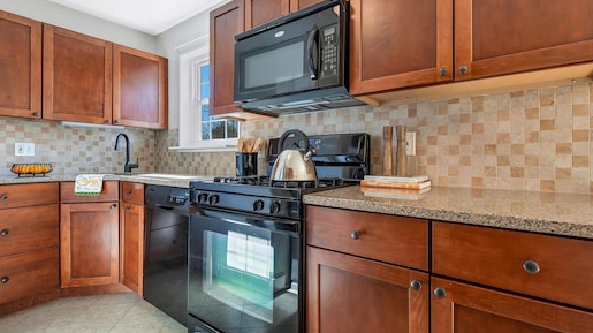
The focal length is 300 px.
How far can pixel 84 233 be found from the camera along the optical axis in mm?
2383

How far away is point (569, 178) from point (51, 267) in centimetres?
322

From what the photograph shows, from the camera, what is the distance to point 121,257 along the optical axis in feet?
7.89

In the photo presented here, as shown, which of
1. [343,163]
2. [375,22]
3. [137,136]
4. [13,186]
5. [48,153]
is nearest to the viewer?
[375,22]

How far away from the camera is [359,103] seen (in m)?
1.69

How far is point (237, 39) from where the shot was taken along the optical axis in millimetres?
1845

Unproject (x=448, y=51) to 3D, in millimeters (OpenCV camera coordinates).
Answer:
(608, -457, 1150)

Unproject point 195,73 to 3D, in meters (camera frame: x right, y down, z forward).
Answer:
(-0.99, -0.93, 3.08)

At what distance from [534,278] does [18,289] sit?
2955 millimetres

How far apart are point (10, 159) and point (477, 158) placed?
11.2 feet

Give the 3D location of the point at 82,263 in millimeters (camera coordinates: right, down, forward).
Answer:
(-1614, 739, 2383)

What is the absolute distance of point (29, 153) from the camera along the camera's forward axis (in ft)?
8.90

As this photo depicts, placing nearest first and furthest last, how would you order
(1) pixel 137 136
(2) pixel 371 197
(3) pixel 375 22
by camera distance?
(2) pixel 371 197 → (3) pixel 375 22 → (1) pixel 137 136

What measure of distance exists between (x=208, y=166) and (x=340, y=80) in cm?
173

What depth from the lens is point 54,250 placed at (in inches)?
91.9

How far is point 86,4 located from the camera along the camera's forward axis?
2.80m

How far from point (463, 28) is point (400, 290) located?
100cm

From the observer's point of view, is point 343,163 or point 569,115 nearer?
point 569,115

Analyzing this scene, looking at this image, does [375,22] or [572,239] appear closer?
[572,239]

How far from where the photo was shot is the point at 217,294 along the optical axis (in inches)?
60.6

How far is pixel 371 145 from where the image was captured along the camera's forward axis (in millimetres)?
1721

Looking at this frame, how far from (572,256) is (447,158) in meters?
0.86

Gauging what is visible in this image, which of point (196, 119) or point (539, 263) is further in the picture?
point (196, 119)
